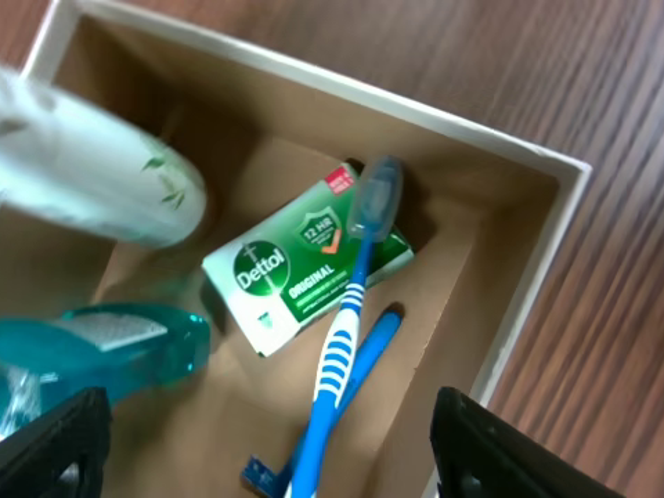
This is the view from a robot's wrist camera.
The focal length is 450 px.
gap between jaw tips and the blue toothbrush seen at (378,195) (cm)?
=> About 12.5 centimeters
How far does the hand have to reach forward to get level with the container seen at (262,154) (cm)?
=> About 17.5 centimeters
